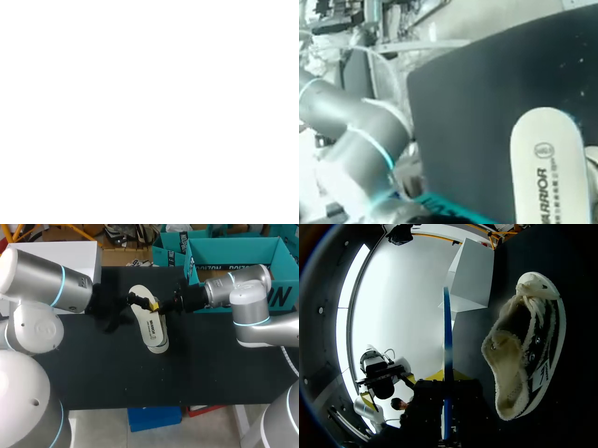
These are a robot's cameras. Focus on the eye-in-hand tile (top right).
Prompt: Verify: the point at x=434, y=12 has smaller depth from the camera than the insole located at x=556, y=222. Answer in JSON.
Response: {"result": false}

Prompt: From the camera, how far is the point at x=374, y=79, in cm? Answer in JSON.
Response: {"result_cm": 121.8}

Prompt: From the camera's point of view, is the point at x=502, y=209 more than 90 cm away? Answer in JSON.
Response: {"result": false}

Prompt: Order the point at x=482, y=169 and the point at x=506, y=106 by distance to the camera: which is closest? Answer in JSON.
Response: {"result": "point at x=506, y=106"}

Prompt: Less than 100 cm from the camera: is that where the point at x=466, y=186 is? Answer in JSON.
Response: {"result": true}

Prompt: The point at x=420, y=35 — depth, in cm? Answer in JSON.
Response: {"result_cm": 219.1}

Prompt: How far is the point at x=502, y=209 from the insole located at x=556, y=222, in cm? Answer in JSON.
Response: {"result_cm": 31.0}

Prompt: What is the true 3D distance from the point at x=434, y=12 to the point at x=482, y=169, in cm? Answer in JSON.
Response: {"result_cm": 176.0}

